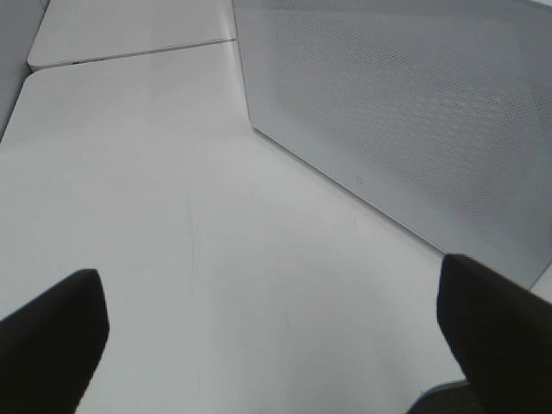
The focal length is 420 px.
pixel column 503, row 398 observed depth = 9.4 centimeters.
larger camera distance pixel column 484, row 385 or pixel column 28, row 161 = Pixel column 28, row 161.
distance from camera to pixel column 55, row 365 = 9.5 centimeters.
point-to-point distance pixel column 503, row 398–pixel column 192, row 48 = 68.5 centimeters.
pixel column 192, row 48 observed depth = 69.5 centimeters.
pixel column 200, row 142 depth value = 55.0 centimeters.
